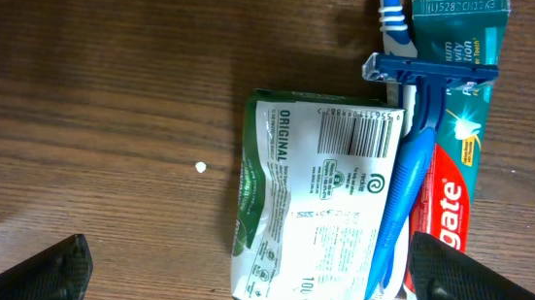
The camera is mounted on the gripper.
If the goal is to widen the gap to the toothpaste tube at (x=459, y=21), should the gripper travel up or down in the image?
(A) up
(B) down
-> B
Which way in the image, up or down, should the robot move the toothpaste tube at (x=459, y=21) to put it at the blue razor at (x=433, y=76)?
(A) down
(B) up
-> A
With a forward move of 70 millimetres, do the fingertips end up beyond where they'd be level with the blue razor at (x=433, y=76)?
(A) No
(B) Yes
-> B
